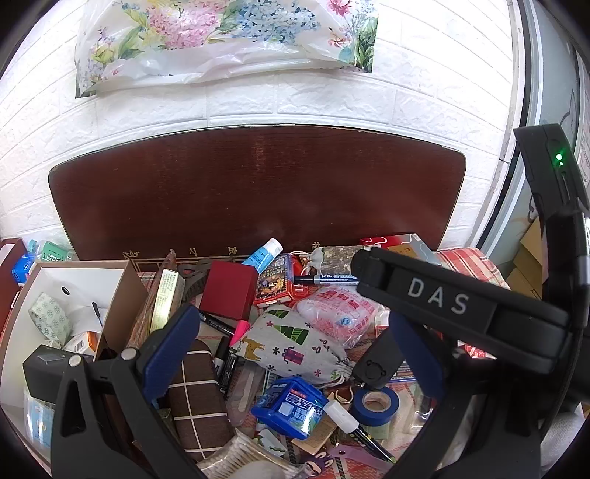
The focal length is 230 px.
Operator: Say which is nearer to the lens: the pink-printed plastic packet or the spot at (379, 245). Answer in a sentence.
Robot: In the comparison between the pink-printed plastic packet and the spot at (379, 245), the closer to the camera is the pink-printed plastic packet.
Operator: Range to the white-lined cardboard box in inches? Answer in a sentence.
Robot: In camera coordinates, the white-lined cardboard box has a depth of 7.9 inches.
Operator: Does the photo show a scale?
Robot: No.
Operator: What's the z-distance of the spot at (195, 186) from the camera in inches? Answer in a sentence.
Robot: From the lens, the spot at (195, 186) is about 12.3 inches away.
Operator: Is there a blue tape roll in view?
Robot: Yes.
